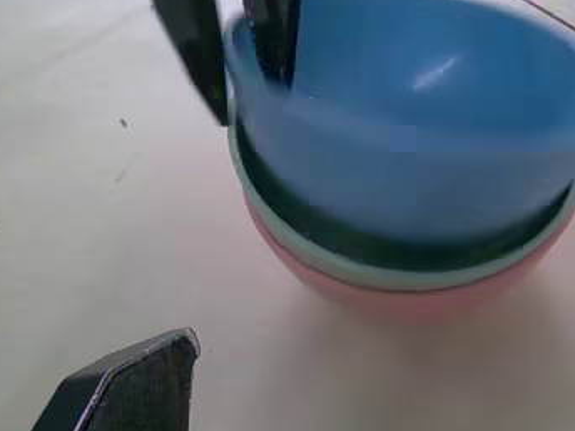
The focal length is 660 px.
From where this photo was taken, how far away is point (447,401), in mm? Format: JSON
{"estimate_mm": 222}

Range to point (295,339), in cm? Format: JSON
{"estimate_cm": 24.8}

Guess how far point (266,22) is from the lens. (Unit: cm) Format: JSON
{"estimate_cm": 20.1}

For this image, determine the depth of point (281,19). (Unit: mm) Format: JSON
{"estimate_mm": 200}

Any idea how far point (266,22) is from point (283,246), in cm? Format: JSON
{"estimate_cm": 6.6}

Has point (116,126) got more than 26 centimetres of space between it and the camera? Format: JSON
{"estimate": true}

